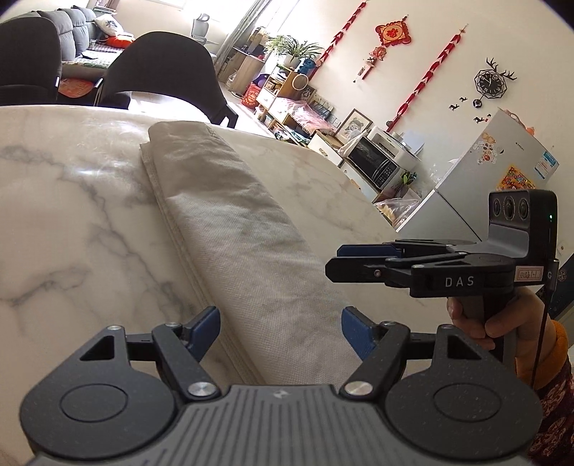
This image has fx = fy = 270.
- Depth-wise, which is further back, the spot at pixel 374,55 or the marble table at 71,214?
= spot at pixel 374,55
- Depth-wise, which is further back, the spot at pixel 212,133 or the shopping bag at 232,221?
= spot at pixel 212,133
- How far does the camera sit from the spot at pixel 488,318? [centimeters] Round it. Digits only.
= 17
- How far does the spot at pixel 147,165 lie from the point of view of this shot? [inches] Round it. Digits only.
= 10
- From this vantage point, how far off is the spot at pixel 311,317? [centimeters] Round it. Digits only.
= 20
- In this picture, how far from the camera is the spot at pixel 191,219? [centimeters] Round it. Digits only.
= 19
